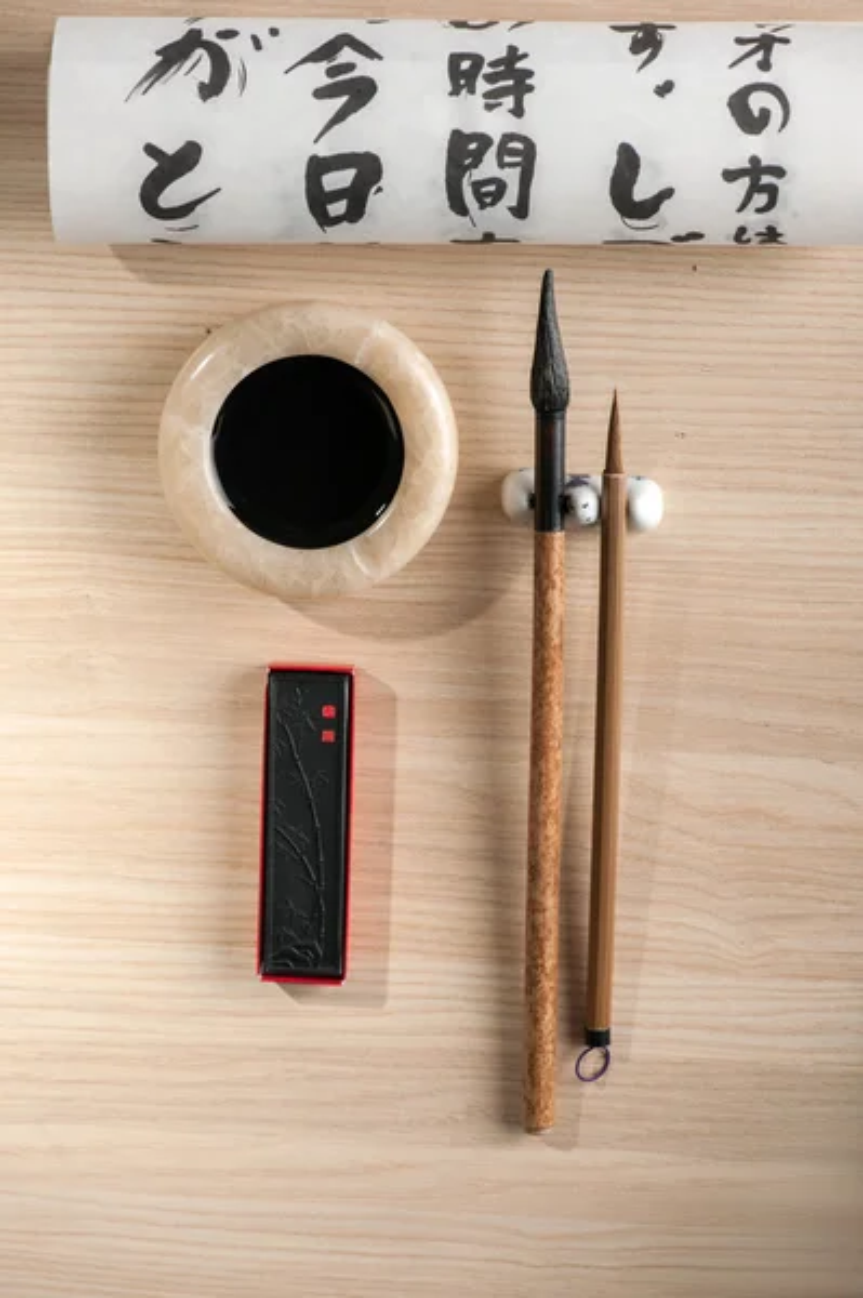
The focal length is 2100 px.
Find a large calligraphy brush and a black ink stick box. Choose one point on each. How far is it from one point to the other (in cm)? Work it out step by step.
Large calligraphy brush: at (543, 712), depth ≈ 64.3 cm
Black ink stick box: at (306, 825), depth ≈ 65.5 cm
Offset in the image plane ≈ 8.2 cm
Depth offset = 65.5 − 64.3 = 1.2 cm
Straight-line distance = √(offset in the image plane² + depth offset²) = √(8.2² + 1.2²) = 8.3 cm
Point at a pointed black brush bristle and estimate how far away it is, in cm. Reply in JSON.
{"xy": [548, 358], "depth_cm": 62.5}
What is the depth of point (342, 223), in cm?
62.7
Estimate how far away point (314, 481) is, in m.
0.643
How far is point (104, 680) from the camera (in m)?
0.668
